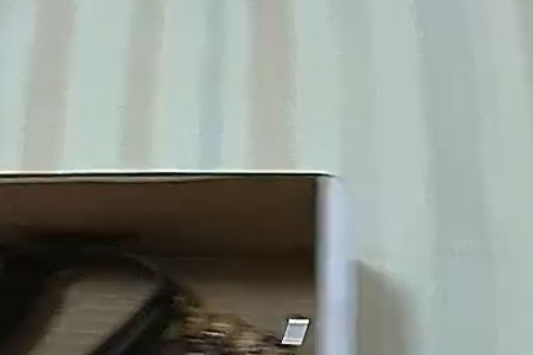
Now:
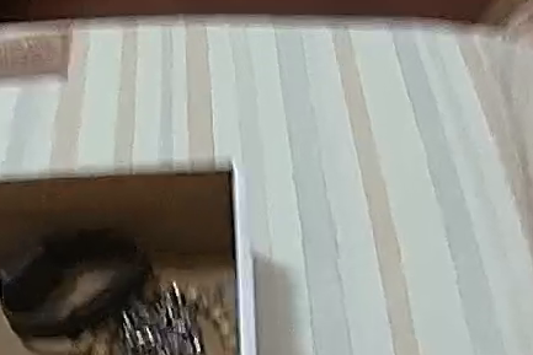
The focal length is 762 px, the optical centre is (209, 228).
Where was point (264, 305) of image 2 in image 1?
out of view
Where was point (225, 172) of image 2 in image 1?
[306, 175]
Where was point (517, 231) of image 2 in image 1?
out of view
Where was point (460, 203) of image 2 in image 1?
out of view
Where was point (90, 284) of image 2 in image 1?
[85, 301]
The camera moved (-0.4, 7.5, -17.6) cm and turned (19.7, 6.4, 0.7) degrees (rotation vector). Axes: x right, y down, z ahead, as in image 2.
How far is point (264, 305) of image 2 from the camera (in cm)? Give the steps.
In image 1: out of view, so can't triangulate
Estimated depth ≈ 38.2 cm
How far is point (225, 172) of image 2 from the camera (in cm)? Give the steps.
In image 1: (306, 175)
Lens distortion: small
Without the rotation = (306, 175) rotated by (-19.7, -6.4, -0.7) degrees = (222, 441)
Disparity in y = 441 - 172 = 269 px
Pixels from centre = 441 - 228 = 213 px
Depth = (focal length · move down - pixels from centre · move ahead) / disparity = (762 · 7.5 - 213 · (-17.6)) / 269 = (5715 - (-3748.8)) / 269 = 9463.8 / 269 = 35.2 cm
